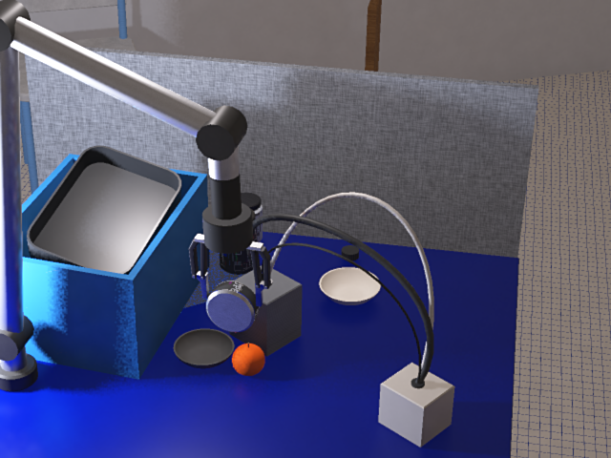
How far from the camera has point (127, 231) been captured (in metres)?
2.420

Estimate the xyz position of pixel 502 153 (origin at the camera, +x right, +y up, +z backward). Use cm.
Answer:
(46.0, 17.7, -294.1)

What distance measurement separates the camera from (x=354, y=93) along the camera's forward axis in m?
2.927

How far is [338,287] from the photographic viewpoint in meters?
2.583

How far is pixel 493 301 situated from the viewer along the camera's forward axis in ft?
8.395

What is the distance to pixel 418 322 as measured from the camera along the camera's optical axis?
248.9cm

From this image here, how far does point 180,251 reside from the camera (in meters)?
2.447

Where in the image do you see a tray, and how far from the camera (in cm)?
[105, 212], 244.4 cm

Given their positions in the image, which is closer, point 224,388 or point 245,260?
point 224,388

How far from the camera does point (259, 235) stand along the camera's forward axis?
2716 millimetres

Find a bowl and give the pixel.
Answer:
(348, 286)

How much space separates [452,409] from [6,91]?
0.930 meters

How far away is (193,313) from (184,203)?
0.747 feet

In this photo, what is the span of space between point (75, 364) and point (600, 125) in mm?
3175

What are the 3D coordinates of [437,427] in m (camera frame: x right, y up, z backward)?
(0.230, -0.346, -2.193)

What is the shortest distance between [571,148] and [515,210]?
6.266 ft

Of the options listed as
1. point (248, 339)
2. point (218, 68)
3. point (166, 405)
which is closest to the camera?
point (166, 405)

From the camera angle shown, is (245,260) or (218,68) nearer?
(245,260)

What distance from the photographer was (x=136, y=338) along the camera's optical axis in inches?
89.56
